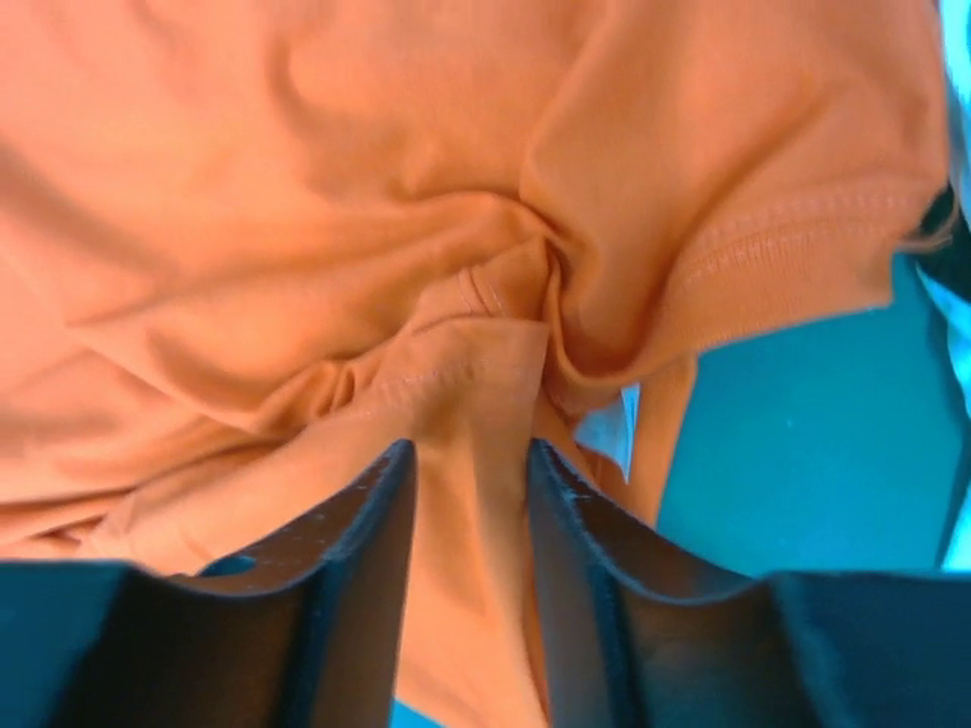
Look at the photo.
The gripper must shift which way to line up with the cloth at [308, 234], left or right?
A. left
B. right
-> A
